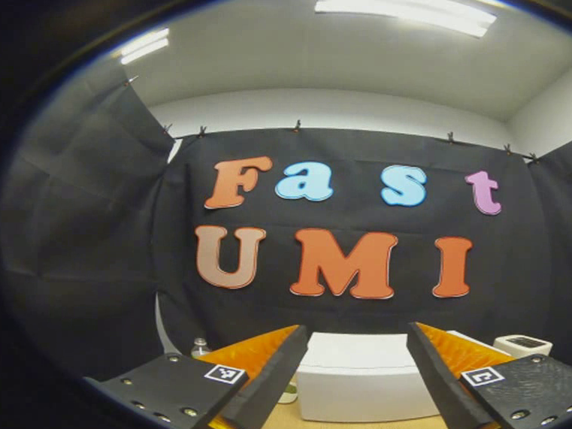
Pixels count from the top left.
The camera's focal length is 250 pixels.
distance between pixel column 183, row 164 and pixel column 237, row 348 (cm)	120.6
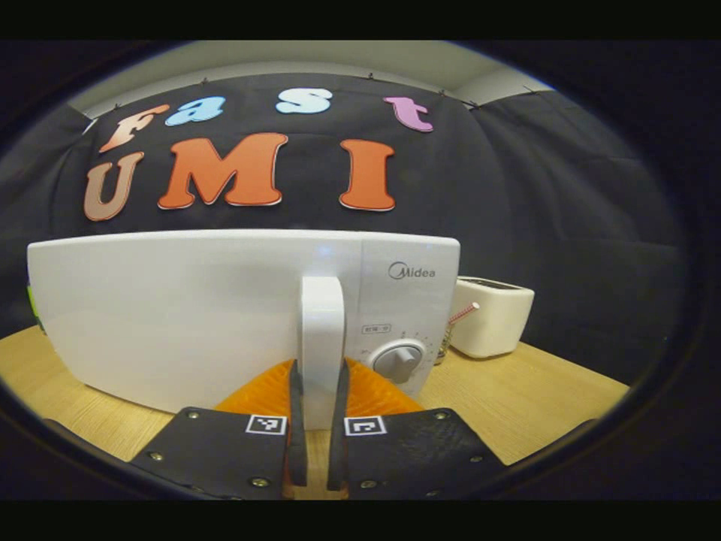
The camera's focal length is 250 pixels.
distance between pixel column 320, row 228 and pixel column 176, row 296 (cm)	51.3
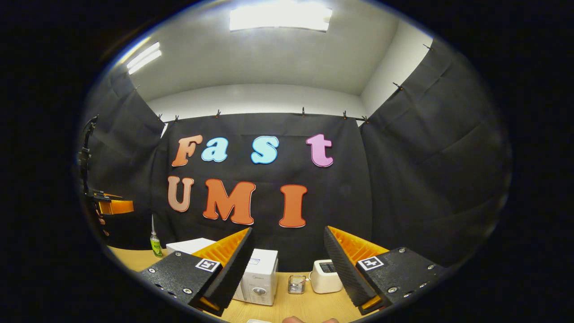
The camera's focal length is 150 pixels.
distance between pixel column 181, row 90 and pixel column 325, row 64 (cm)	276.1
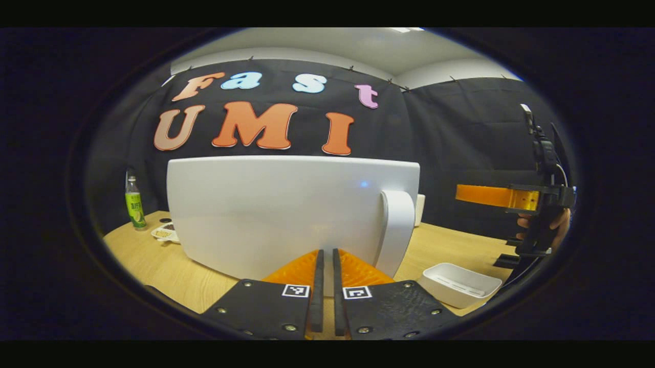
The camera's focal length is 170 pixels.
distance between pixel column 303, row 130 and pixel column 290, row 177 (cm)	70.2
